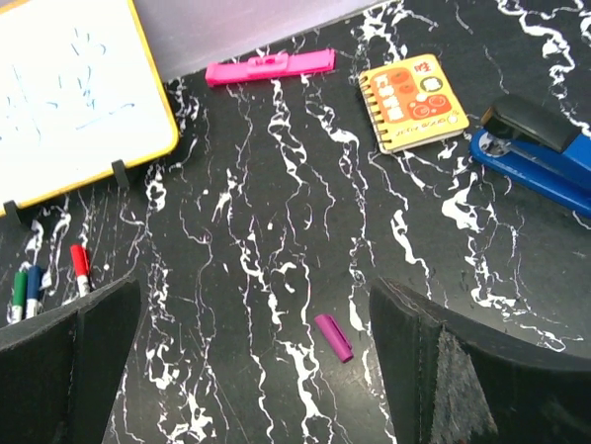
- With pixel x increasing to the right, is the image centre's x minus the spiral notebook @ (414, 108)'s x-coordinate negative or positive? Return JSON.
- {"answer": "negative"}
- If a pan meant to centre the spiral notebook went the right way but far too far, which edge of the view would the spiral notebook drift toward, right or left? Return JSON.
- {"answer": "left"}
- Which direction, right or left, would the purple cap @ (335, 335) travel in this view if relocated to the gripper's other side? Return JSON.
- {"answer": "left"}
